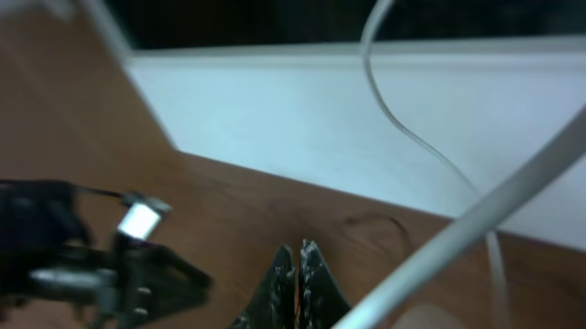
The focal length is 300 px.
please estimate depth for pixel column 548, row 193
Measure in cm. Digits only. 50.5
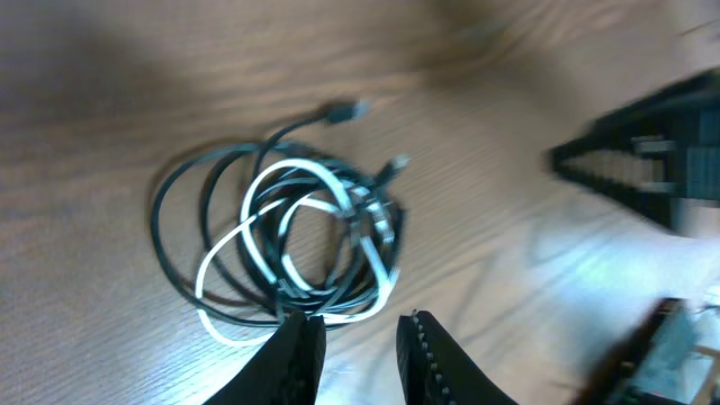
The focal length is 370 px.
please estimate depth for pixel column 605, row 295
Measure in cm. Digits only. 45.1
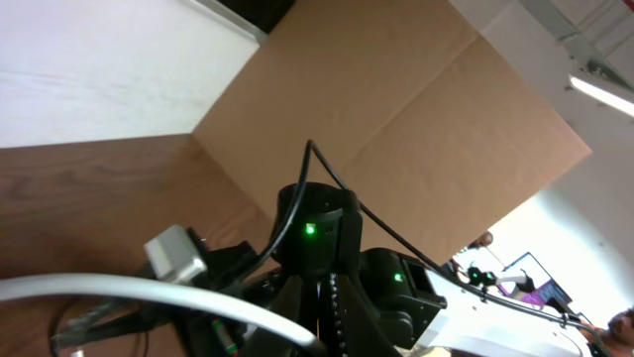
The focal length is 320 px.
please estimate depth for pixel column 265, row 108
Measure in cm. Digits only. 94.0
